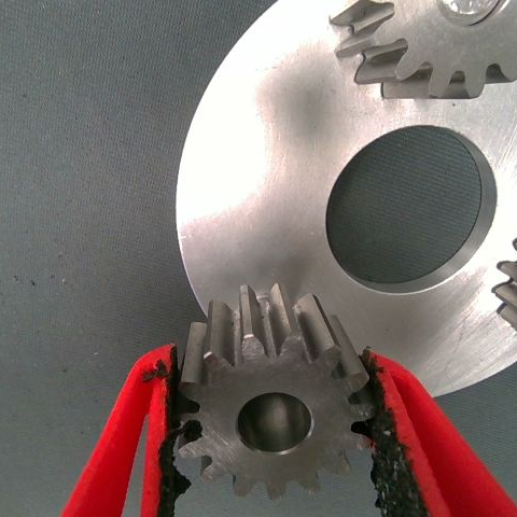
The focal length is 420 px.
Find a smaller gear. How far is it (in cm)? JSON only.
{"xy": [271, 416], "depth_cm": 8.9}
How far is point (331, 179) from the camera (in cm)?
12.3
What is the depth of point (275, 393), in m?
0.09
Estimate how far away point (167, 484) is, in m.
0.07
